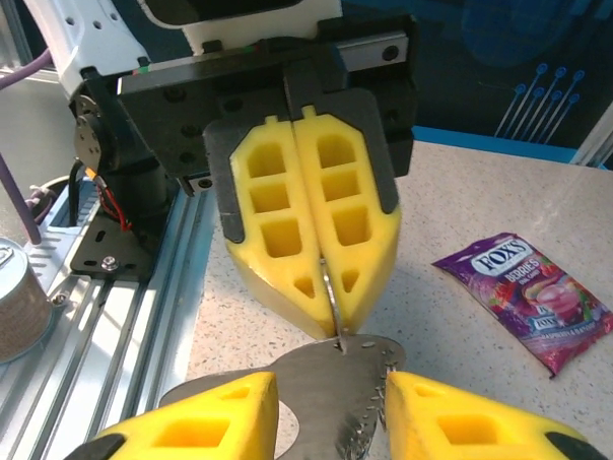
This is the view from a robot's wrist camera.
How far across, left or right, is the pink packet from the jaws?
22.9cm right
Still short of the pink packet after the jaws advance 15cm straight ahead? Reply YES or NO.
YES
